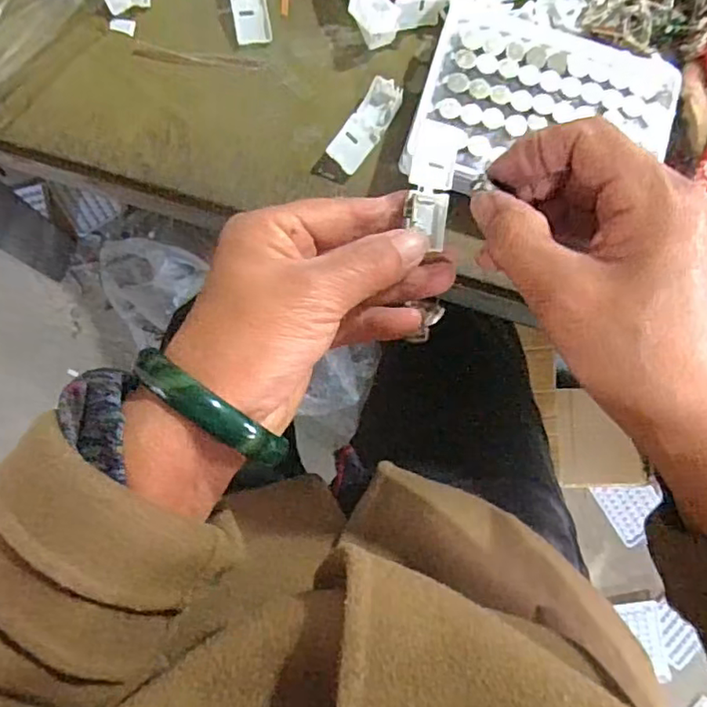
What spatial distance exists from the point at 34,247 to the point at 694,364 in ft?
3.04

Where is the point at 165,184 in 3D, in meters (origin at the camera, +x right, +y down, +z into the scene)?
(-0.102, -0.092, 0.328)

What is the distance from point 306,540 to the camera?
0.33 metres

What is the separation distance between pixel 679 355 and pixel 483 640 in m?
0.12

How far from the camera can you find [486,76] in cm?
31.2

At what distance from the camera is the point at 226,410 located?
217 millimetres

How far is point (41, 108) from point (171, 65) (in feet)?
0.24

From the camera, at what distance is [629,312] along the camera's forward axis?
0.20 meters

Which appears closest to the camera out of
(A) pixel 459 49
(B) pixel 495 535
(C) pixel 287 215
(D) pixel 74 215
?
(C) pixel 287 215

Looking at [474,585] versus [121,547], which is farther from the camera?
[474,585]

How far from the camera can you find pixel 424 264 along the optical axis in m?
0.27

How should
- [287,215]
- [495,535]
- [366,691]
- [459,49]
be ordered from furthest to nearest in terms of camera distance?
[495,535], [459,49], [287,215], [366,691]

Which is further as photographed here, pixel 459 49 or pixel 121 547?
pixel 459 49

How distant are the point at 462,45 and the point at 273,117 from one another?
0.352 feet

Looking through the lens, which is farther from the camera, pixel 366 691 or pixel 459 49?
pixel 459 49

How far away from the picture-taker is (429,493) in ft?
1.28

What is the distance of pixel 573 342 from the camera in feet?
0.71

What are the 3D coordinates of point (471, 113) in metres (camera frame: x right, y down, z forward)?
(0.061, -0.123, 0.310)

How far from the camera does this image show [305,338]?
227 mm

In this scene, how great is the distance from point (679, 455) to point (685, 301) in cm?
5.5

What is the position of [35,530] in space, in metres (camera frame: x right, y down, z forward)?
(-0.108, 0.060, 0.205)

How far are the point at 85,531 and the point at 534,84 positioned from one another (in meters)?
0.29

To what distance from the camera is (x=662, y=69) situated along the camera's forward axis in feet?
1.06
